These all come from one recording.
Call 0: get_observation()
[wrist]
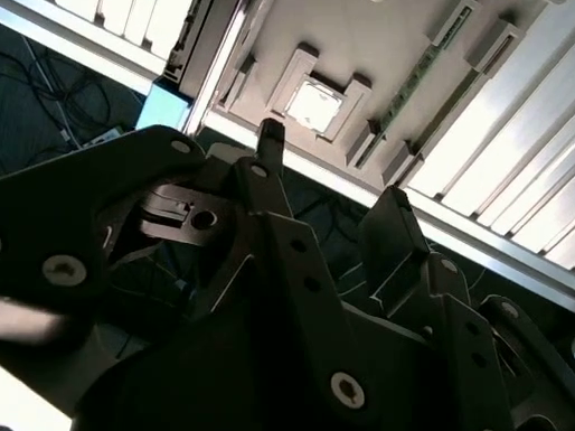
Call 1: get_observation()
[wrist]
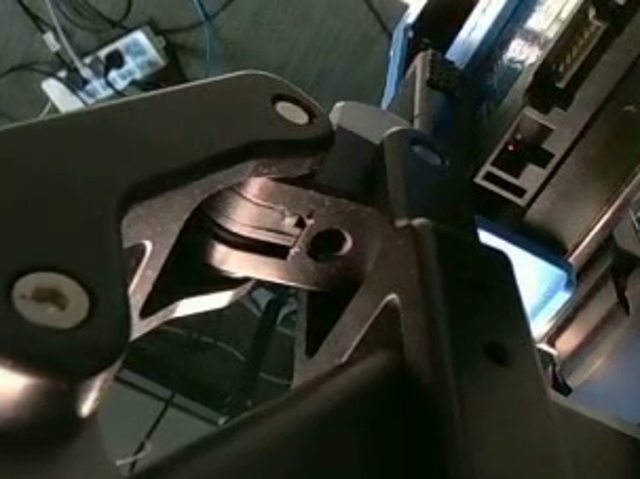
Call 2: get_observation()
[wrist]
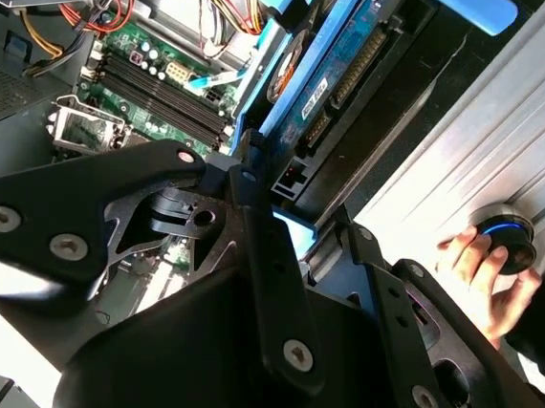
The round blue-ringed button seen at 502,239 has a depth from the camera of 40.1cm.
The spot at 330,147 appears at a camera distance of 13.0cm.
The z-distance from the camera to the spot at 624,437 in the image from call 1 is 9.4cm.
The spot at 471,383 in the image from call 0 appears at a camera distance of 7.9cm.
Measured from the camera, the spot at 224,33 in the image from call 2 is 33.9cm away.
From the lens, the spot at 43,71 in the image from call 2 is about 36.3cm away.
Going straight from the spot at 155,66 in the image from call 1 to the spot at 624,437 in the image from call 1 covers 135.1cm.
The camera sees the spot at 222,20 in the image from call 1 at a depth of 133.4cm.
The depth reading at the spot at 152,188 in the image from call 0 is 9.5cm.
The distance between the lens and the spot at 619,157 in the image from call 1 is 12.7cm.
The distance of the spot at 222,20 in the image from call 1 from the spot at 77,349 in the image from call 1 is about 131.9cm.
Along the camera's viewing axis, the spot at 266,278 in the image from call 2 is 7.8cm out.
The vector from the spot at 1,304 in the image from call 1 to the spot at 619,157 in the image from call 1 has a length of 9.4cm.
